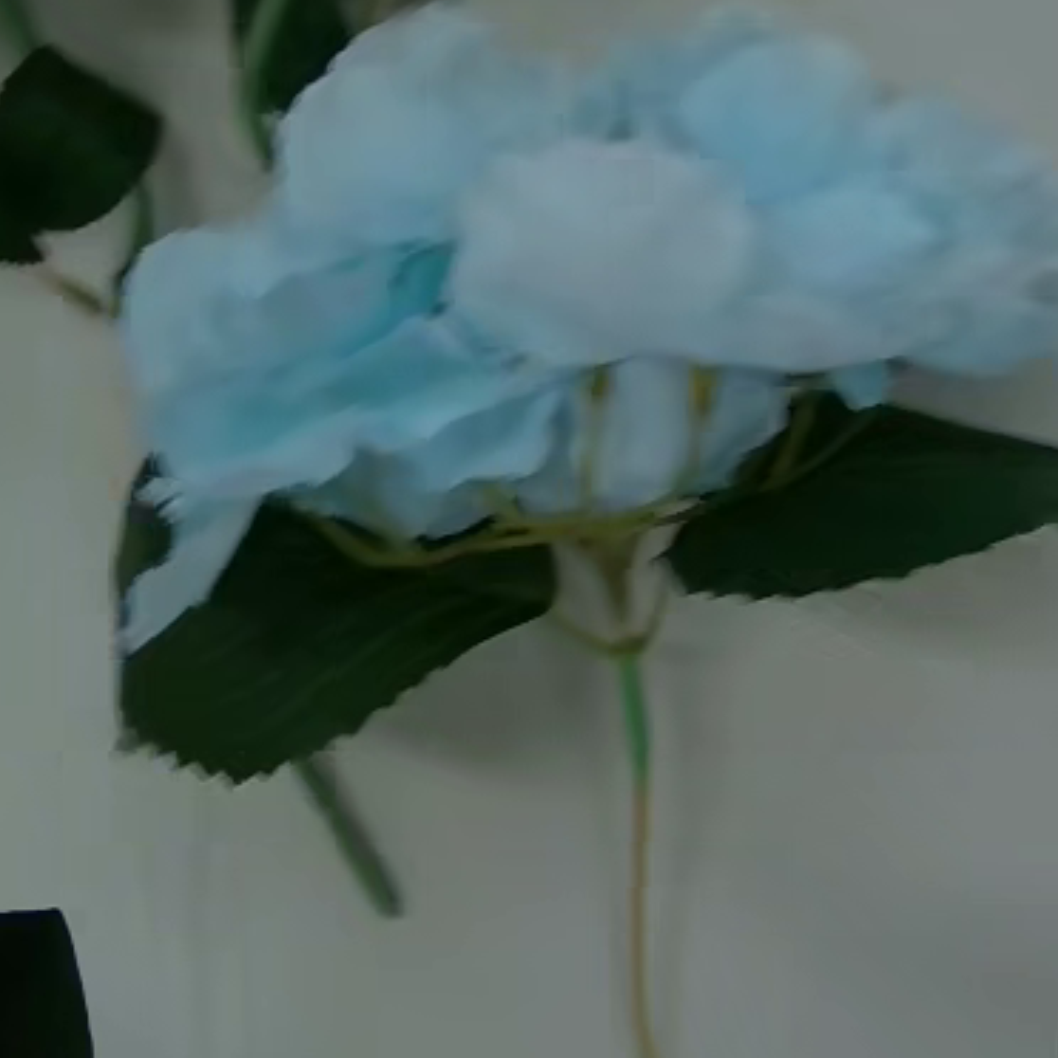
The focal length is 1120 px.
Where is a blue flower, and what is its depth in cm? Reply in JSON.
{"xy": [442, 277], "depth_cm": 15.9}
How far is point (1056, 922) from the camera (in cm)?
22.8
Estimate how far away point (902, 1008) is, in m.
0.24
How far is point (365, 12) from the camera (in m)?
0.22
